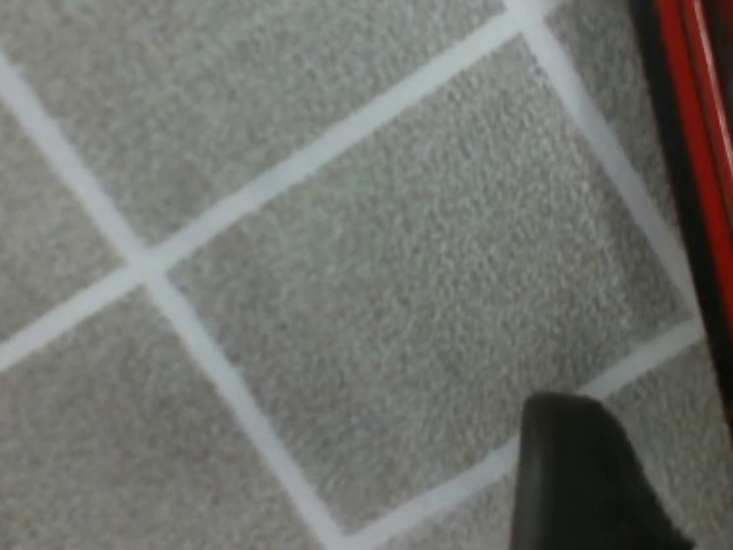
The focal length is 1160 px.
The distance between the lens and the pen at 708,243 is 4.6 inches.
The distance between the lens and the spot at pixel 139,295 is 4.8 inches.
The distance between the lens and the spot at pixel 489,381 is 5.0 inches.
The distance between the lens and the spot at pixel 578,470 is 3.8 inches.
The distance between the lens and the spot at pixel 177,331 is 4.9 inches.
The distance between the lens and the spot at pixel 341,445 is 5.0 inches.
